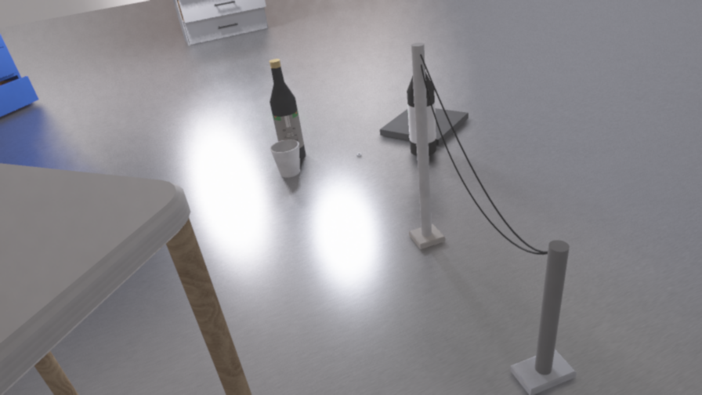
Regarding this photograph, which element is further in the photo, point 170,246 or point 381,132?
point 381,132

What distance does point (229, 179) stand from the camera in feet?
4.719

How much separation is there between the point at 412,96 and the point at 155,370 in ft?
2.966

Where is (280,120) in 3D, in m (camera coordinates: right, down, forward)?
(-0.202, -0.223, 1.413)

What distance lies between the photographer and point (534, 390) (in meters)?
0.726

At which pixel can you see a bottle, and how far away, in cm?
(285, 109), 139.6 cm

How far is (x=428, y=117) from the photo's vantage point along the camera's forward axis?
135.6 centimetres

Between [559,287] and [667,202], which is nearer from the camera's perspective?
[559,287]

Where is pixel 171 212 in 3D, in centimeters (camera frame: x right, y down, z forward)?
(-15.3, 1.3, 41.6)

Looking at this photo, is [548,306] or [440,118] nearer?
[548,306]

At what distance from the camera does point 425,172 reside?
0.985m

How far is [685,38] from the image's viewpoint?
79.30 inches

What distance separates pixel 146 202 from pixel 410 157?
1064 mm

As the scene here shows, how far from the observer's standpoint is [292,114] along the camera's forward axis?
4.636ft

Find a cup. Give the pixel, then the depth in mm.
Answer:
[287,158], 1365 mm

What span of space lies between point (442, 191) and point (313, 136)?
558 millimetres

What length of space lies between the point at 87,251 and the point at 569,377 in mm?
688

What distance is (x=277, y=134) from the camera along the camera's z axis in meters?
1.451

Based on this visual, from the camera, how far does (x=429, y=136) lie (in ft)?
4.553
